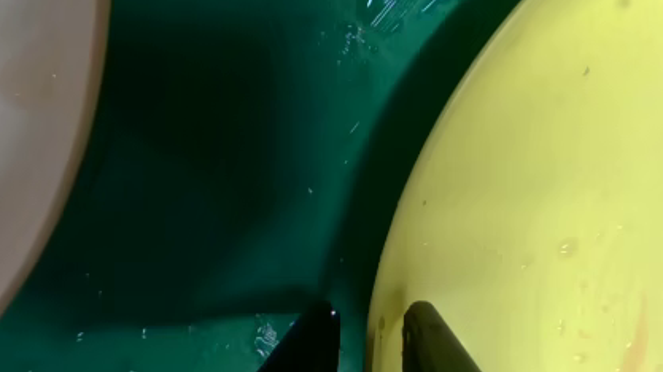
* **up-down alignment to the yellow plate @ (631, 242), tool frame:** 7 mm up
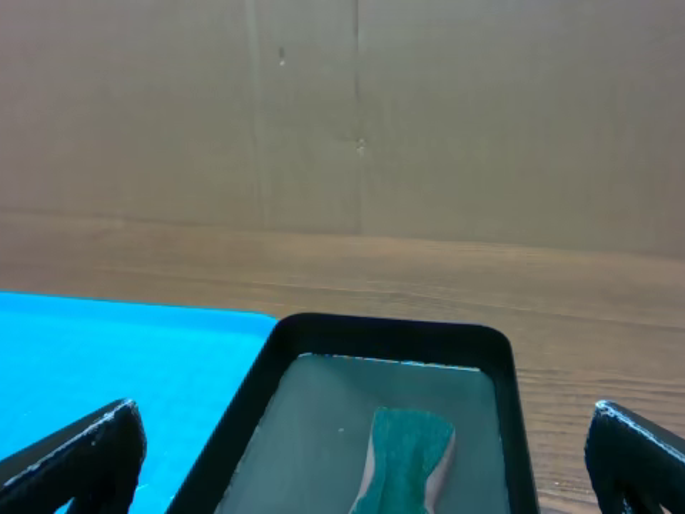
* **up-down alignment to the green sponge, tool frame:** 152 mm down
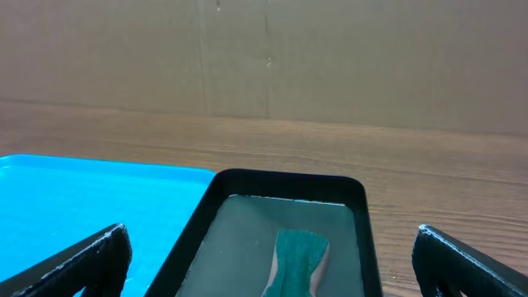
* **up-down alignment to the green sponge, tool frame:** 152 mm down
